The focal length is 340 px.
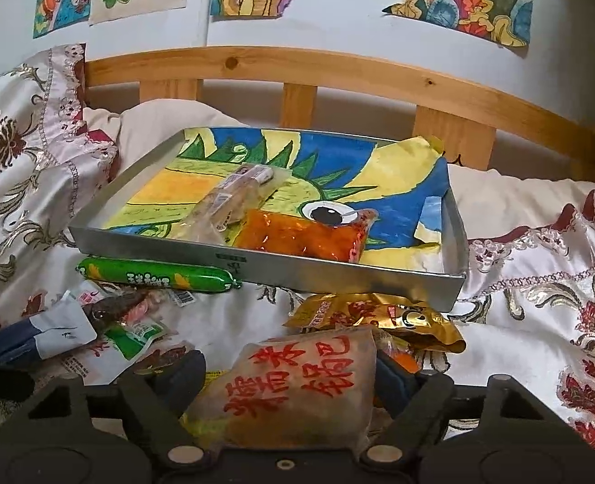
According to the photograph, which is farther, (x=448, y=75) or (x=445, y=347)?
(x=448, y=75)

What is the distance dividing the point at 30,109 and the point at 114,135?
15.7 cm

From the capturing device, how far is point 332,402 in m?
0.10

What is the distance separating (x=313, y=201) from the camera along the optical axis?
34.8 centimetres

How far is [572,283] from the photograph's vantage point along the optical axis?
213 mm

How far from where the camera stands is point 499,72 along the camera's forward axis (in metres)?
0.41

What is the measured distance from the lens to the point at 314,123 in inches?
18.45

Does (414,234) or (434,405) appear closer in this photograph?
(434,405)

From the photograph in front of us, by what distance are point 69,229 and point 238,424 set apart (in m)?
0.28

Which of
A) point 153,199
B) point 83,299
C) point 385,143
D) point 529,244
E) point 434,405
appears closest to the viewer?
point 434,405

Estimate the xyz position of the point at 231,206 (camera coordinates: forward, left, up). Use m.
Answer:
(0.286, 0.056, 0.031)

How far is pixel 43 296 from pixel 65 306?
0.188 ft

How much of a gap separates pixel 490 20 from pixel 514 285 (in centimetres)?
42.3

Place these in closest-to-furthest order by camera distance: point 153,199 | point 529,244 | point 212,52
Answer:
point 529,244
point 153,199
point 212,52

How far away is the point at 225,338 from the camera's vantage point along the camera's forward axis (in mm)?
206

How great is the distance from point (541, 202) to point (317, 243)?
261mm

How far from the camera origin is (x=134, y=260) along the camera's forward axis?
9.84 inches

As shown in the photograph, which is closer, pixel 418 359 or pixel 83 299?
pixel 418 359

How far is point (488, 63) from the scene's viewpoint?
40.7 centimetres

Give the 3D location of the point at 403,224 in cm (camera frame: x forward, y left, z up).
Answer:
(30.9, -9.9, 1.8)

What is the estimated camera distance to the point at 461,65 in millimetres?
422

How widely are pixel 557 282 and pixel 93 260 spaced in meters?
0.39

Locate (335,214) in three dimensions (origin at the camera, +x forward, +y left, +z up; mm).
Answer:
(328, -37, 27)
